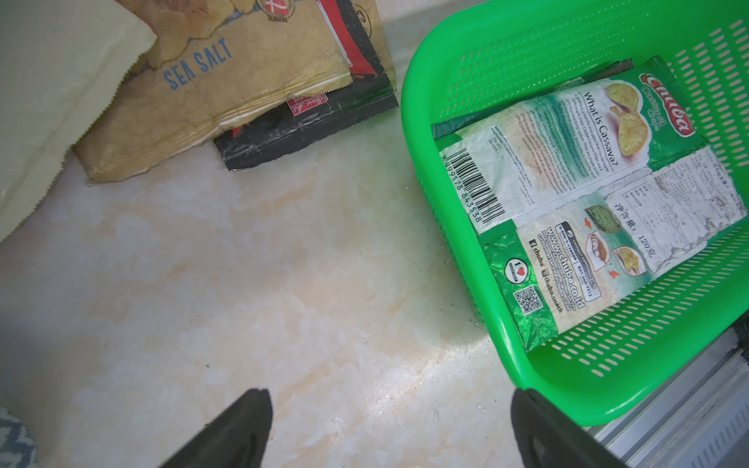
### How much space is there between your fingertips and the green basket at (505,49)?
0.22 m

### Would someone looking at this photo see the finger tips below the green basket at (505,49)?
yes

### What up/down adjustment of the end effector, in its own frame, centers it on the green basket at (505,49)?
0.12 m up

